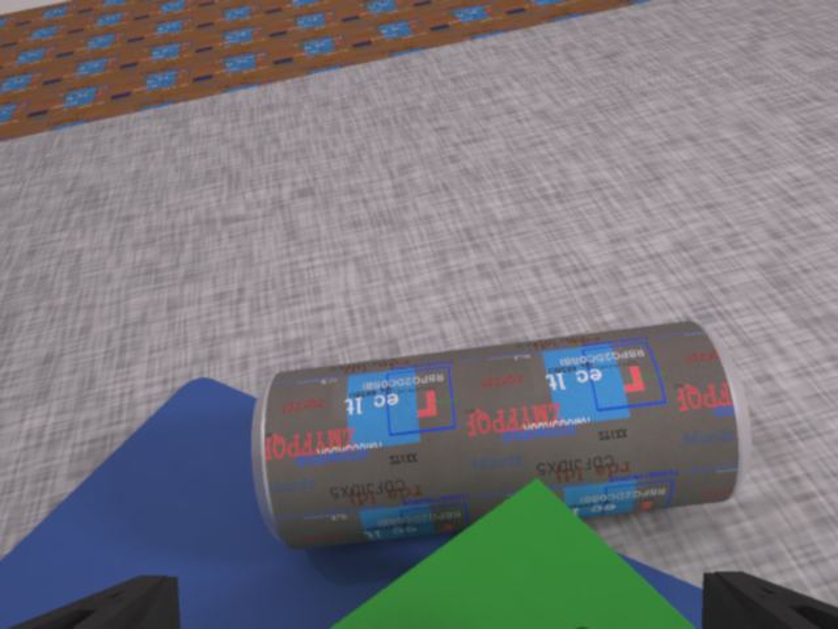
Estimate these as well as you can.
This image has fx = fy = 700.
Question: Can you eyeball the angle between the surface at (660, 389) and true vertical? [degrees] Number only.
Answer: 67

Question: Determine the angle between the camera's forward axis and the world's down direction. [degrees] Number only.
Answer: 48

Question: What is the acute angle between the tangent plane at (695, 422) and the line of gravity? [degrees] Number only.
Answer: 46

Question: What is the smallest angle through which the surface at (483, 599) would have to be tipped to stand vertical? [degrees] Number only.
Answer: 90

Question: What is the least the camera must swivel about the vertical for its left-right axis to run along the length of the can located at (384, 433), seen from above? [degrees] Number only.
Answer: 3

